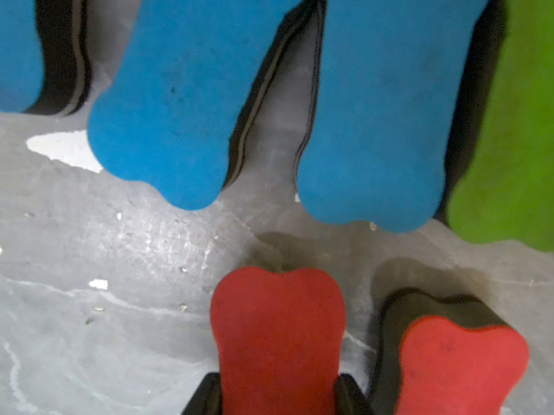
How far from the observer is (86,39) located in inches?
3.66

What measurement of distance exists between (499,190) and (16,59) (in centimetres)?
12.3

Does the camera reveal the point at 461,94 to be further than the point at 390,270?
No

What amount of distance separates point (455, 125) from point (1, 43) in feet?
0.376

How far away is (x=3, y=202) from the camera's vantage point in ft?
0.346

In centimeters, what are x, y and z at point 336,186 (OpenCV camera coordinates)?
(1.6, -0.5, 8.5)

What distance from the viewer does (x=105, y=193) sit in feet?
0.343

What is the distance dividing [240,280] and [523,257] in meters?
0.094

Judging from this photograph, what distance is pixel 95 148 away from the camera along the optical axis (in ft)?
0.271

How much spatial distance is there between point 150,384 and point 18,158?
0.287ft

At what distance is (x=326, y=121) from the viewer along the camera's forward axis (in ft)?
0.267

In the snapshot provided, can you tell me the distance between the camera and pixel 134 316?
115mm

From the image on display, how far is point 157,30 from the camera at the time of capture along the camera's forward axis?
0.248 ft

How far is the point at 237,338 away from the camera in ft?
0.291

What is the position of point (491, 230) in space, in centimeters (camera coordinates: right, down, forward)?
(5.6, 0.6, 8.6)

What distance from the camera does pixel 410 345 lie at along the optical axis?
0.096 m

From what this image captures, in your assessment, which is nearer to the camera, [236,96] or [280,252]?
[236,96]

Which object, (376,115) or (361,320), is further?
(361,320)

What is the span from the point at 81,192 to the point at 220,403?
0.075 metres

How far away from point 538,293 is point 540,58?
0.251 ft

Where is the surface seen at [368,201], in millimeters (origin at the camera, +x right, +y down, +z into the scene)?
(24, -2, 86)
